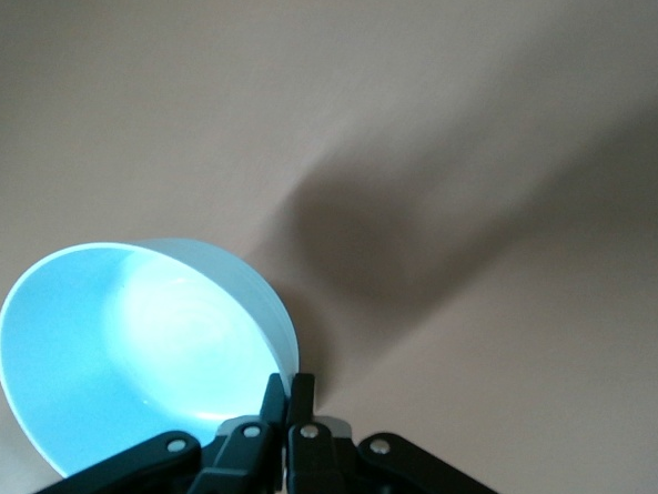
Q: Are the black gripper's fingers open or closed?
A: Closed
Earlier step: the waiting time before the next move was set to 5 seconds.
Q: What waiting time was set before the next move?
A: The waiting time was set to 5 seconds.
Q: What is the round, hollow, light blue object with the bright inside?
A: It is a light blue cup or bowl.
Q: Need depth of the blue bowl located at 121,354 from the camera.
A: 201 millimeters
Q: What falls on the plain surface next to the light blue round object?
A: A dark shadow
